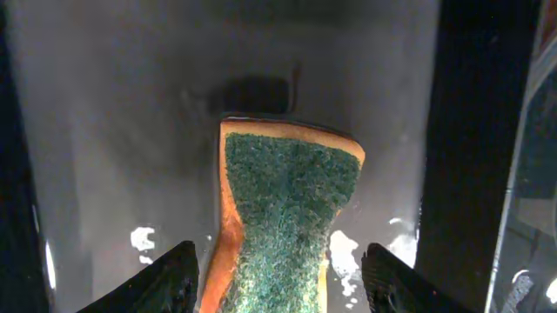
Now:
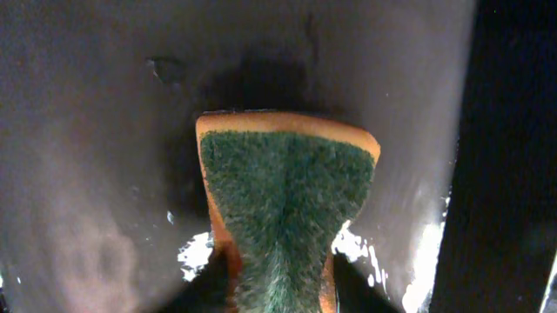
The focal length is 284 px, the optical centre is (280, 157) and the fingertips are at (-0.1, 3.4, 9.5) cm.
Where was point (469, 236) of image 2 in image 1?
[441, 229]
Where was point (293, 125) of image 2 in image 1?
[297, 134]
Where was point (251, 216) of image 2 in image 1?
[258, 202]
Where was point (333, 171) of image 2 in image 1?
[328, 171]
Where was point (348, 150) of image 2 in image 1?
[340, 155]
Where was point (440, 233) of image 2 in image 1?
[417, 226]
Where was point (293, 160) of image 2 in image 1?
[296, 161]
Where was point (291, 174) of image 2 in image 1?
[293, 173]
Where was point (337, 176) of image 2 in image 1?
[331, 174]
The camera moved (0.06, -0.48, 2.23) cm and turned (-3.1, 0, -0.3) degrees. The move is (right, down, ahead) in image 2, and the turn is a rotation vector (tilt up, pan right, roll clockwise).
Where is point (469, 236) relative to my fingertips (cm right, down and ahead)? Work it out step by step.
Match in image 1: (441, 229)
Lens distortion: small
Without the rotation = (441, 229) rotated by (3.1, 0, 0.3) degrees = (439, 214)
Disparity in x = 439 - 469 = -30 px
Pixels from centre = 439 - 280 = 159 px
Depth = (focal length · move right - pixels from centre · move ahead) / disparity = (284 · 0.06 - 159 · 2.23) / (-30) = (17.04 - 354.57) / (-30) = -337.53 / (-30) = 11.3 cm
Right of the camera = (x - centre x) · depth / focal length = (469 - 280) · 11.3 / 284 = 7.5 cm
Down from the camera = (y - centre y) · depth / focal length = (236 - 157) · 11.3 / 284 = 3.1 cm
From the fingertips = (right, down, depth) - fingertips = (7.5, 3.1, 11.3) - (-0.1, 3.4, 9.5) = (7.6, -0.3, 1.8) cm
Between the fingers? no
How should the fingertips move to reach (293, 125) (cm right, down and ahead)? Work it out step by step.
Match in image 1: (297, 134)
Lens distortion: small
Without the rotation = (297, 134) rotated by (3.1, 0, 0.3) degrees = (297, 119)
Disparity in y = 119 - 125 = -6 px, too small to triangulate
Estimated depth ≈ 8.1 cm
Right of the camera = (x - centre x) · depth / focal length = (293 - 280) · 8.1 / 284 = 0.4 cm
Down from the camera = (y - centre y) · depth / focal length = (125 - 157) · 8.1 / 284 = -0.9 cm
From the fingertips = (right, down, depth) - fingertips = (0.4, -0.9, 8.1) - (-0.1, 3.4, 9.5) = (0.5, -4.3, -1.4) cm
Between the fingers? no
